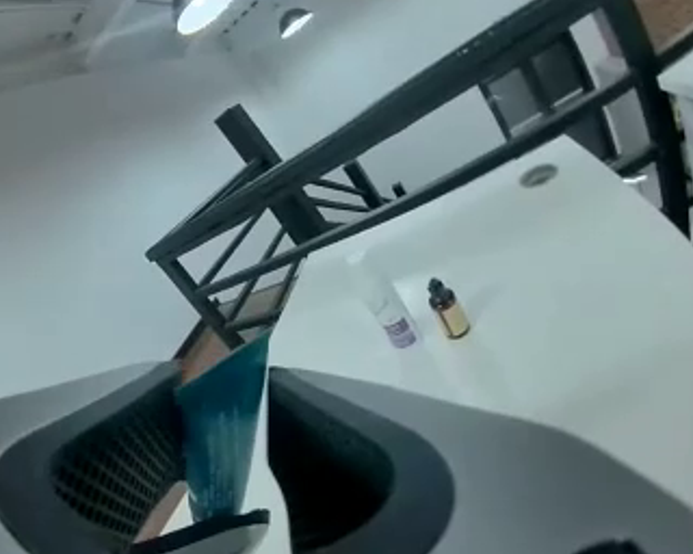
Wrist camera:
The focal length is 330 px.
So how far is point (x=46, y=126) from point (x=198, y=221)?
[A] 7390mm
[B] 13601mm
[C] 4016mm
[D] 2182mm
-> [D]
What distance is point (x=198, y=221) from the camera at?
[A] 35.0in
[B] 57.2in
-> [A]
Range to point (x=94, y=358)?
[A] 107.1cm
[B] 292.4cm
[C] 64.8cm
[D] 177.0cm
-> [D]
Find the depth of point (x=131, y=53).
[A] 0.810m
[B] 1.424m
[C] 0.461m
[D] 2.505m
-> [D]
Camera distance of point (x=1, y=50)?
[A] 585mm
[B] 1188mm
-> [B]
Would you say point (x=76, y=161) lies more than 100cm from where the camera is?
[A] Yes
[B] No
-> [A]
